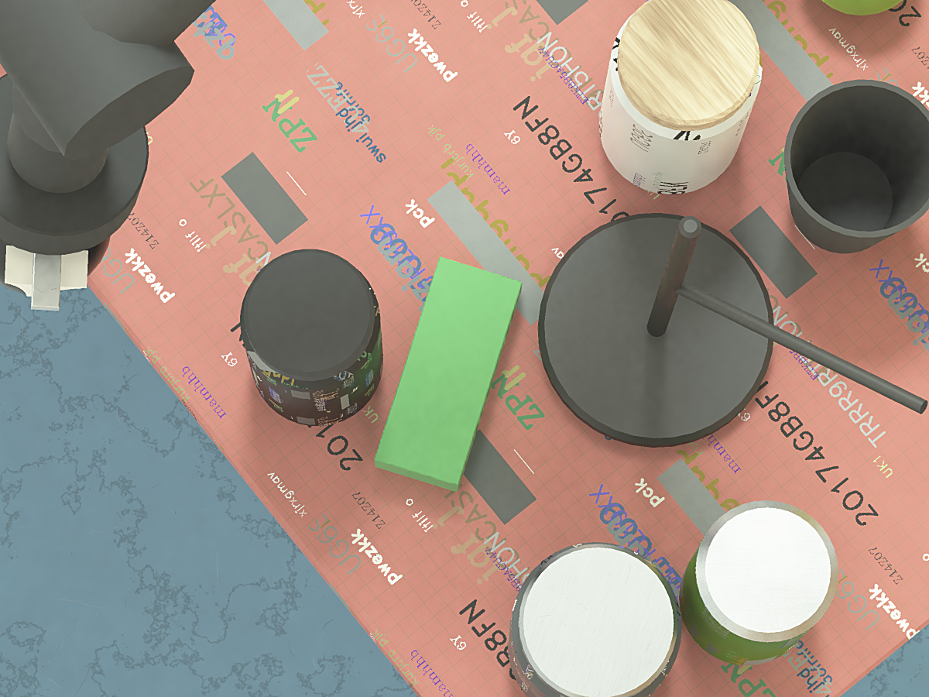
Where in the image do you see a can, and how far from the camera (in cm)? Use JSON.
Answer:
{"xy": [758, 582], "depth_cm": 165.1}

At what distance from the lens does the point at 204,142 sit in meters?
1.81

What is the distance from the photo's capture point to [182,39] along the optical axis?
1.82 meters

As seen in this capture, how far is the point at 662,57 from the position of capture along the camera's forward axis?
1.68 meters

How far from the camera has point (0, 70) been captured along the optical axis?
5.962ft

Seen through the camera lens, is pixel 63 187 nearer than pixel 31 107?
No

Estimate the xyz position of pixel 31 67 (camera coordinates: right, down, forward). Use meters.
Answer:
(-0.177, -0.115, 1.461)

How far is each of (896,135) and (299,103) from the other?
301mm

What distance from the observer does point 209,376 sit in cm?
179.0

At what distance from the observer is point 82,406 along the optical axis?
8.907 ft

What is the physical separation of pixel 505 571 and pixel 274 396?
0.15m

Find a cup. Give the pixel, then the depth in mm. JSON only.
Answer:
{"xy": [858, 165], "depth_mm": 1808}

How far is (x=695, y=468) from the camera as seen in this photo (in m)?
1.78

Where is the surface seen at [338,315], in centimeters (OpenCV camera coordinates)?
(-5.8, -1.5, 165.9)

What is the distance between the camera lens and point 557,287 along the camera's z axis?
70.29 inches

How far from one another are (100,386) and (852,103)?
1.09 m

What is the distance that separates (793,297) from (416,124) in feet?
0.69

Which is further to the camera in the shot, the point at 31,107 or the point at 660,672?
the point at 660,672

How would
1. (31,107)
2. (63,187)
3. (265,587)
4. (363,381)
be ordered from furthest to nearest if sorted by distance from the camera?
(265,587), (363,381), (63,187), (31,107)
